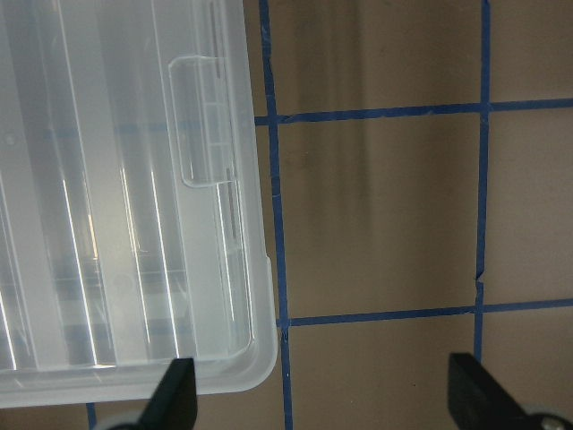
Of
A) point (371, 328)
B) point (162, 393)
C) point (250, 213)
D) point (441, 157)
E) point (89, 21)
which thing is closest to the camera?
point (162, 393)

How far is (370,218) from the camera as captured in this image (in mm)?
482

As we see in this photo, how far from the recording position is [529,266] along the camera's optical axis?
49.8 cm

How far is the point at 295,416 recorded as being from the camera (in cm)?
52.5

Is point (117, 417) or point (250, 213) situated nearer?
point (250, 213)

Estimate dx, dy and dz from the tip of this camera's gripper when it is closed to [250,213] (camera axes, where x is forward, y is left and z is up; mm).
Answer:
(157, 41, 59)

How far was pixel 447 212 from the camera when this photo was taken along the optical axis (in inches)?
19.02

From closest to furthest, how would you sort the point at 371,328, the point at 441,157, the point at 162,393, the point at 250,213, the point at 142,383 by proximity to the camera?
1. the point at 162,393
2. the point at 250,213
3. the point at 142,383
4. the point at 441,157
5. the point at 371,328

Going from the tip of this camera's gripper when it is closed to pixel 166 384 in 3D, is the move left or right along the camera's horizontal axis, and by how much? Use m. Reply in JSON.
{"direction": "left", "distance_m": 0.048}

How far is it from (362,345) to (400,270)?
0.10 metres

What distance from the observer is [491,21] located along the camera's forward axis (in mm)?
446

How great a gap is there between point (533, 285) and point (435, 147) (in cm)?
21.0

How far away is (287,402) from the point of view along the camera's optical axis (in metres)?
0.52

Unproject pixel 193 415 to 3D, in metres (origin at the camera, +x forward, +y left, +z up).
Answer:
(0.143, 0.033, -0.069)

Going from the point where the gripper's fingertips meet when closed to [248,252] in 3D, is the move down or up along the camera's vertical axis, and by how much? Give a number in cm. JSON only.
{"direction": "up", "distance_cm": 2.9}

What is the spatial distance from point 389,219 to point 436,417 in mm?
268

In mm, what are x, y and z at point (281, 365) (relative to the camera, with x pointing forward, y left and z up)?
(512, 8, -185)

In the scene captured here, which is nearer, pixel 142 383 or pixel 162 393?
pixel 162 393

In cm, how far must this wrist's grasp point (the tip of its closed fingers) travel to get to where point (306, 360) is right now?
37.2

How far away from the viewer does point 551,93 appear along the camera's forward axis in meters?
0.46

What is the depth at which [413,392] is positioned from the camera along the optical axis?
1.720 ft

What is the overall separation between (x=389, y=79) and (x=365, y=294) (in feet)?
0.81

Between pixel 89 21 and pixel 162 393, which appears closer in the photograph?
pixel 162 393

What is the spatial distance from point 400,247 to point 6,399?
1.372 ft

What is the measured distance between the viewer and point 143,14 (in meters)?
0.40

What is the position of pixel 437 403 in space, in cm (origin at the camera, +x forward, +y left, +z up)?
(52.8, -18.9, -23.9)

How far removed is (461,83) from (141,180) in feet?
1.18
